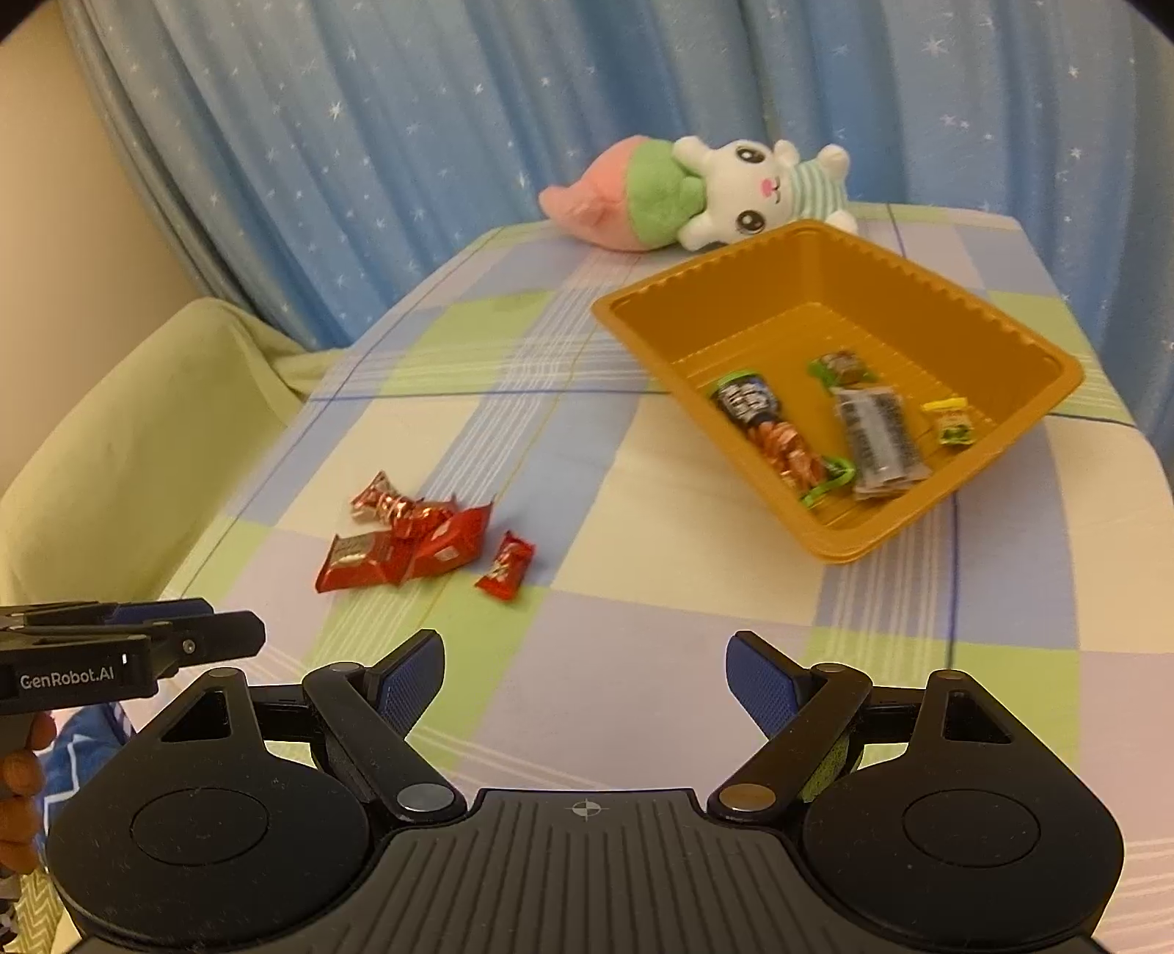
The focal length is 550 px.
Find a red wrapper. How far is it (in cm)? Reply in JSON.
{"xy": [515, 555], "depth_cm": 31.5}
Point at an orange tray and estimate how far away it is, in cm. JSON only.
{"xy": [789, 296], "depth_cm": 40.7}
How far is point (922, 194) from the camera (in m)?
0.535
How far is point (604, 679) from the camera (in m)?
0.265
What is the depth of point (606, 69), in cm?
61.8
